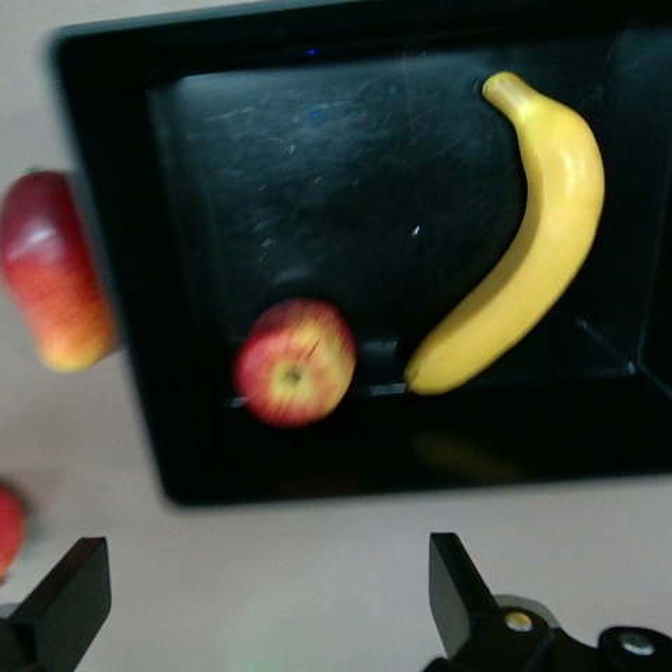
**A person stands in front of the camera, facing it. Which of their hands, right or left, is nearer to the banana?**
Left.

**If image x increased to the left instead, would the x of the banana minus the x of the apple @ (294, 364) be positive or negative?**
Negative.

